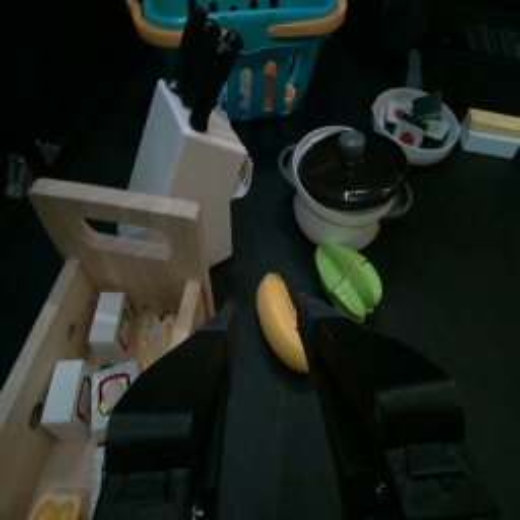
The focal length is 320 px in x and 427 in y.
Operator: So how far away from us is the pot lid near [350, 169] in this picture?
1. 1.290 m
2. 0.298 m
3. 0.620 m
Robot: 2. 0.298 m
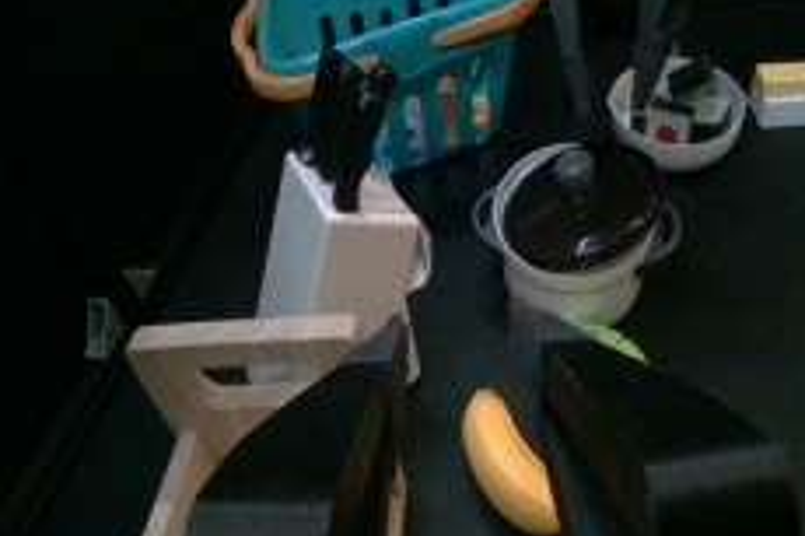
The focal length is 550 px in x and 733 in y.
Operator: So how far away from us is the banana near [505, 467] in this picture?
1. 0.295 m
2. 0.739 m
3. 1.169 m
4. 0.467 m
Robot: 1. 0.295 m
